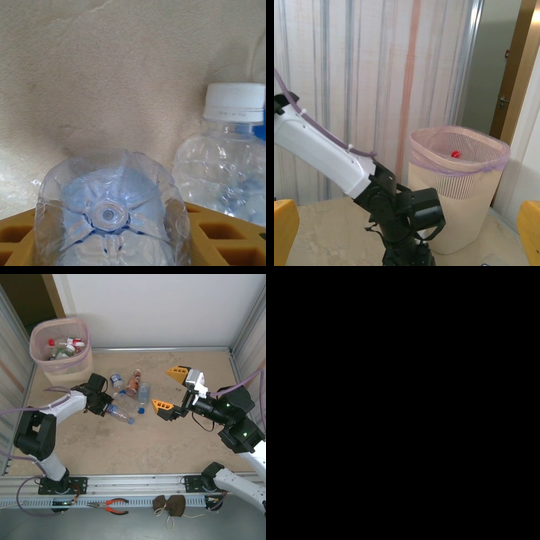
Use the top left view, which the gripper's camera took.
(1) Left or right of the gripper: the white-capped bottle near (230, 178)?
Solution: right
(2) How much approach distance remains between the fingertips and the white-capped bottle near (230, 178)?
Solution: 2.7 cm
